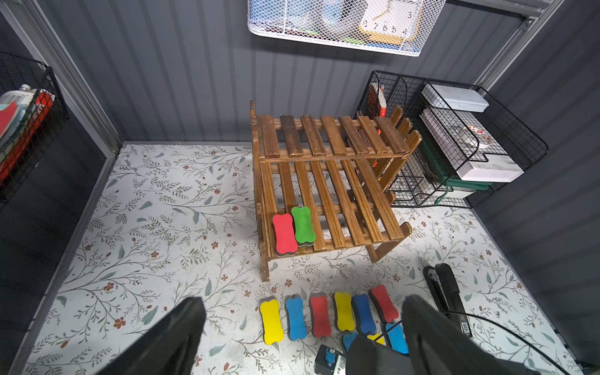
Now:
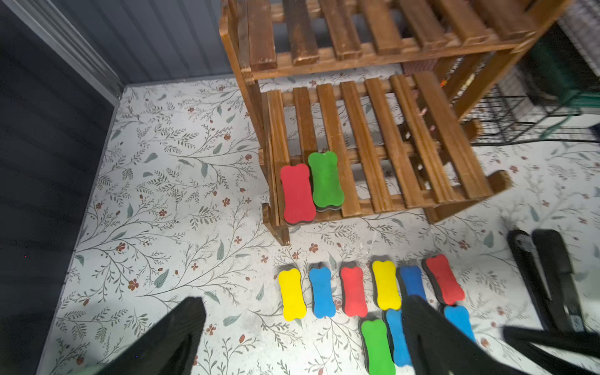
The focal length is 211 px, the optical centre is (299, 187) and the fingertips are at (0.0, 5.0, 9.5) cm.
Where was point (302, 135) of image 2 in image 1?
[286, 194]
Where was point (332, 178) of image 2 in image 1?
[307, 224]
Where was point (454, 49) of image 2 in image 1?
[372, 155]
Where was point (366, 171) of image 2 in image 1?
[328, 220]
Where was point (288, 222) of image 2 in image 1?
[278, 252]
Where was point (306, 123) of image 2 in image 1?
[288, 187]
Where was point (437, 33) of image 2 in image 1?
[364, 147]
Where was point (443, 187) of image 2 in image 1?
[376, 232]
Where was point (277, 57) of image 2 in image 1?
[279, 152]
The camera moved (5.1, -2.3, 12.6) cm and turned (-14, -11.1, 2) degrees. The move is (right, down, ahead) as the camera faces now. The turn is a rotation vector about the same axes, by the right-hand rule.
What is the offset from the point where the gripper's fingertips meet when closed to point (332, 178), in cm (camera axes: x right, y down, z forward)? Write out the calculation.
Same point in image 1: (307, 224)
Lens distortion: small
Corrected for the turn = (307, 224) rotated by (14, 11.1, -2) degrees = (349, 171)
Disparity in x = 349 − 332 = 17 px
Pixels from centre = 349 − 299 = 50 px
Depth = (focal length × move right − pixels from centre × move ahead) ÷ disparity = (211 × 5.1 − 50 × 12.6) ÷ 17 = (1076.1 − 630) ÷ 17 = 446.1 ÷ 17 = 26.2 cm
Right of the camera = (x − centre x) × depth ÷ focal length = (332 − 299) × 26.2 ÷ 211 = 4.1 cm
Down from the camera = (y − centre y) × depth ÷ focal length = (178 − 187) × 26.2 ÷ 211 = -1.1 cm
Offset = (right, down, depth) − fingertips = (4.1, -1.1, 26.2) − (0.0, 5.0, 9.5) = (4.1, -6.1, 16.7) cm
Would the fingertips close on that exact spot? no
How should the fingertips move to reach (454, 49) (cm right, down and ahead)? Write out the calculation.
Same point in image 1: (372, 155)
Lens distortion: small, but non-square pixels can throw off triangulation
Depth ≈ 20.6 cm
Right of the camera ≈ 15.2 cm
Down from the camera ≈ -12.7 cm
Offset = (right, down, depth) − fingertips = (15.2, -12.7, 20.6) − (0.0, 5.0, 9.5) = (15.2, -17.7, 11.1) cm
Would the fingertips close on that exact spot? no
